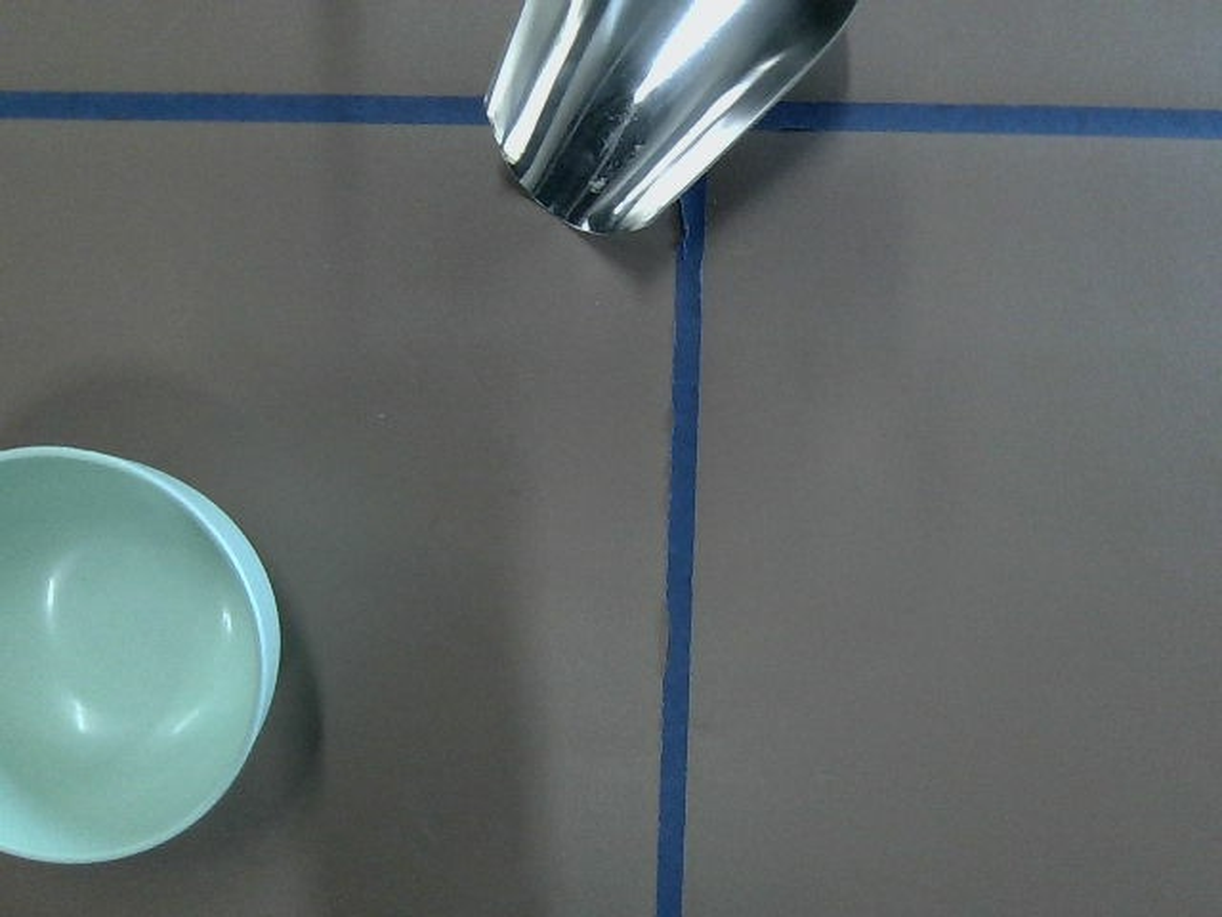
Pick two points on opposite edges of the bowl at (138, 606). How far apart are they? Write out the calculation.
Real size ≈ 13.3 cm
Edge pixels: (139, 465), (139, 851)
Size in pixels = 851 - 465 = 386 px
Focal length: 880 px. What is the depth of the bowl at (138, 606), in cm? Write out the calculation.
Distance = focal length * real size / size in pixels = 880 * 13.3 / 386 = 30.3 cm
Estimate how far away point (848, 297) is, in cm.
31.7
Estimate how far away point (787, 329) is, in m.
0.319
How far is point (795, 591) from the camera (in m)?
0.328
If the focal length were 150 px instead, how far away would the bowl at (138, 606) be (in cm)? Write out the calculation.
Distance = focal length * real size / size in pixels = 150 * 13.3 / 386 = 5.2 cm
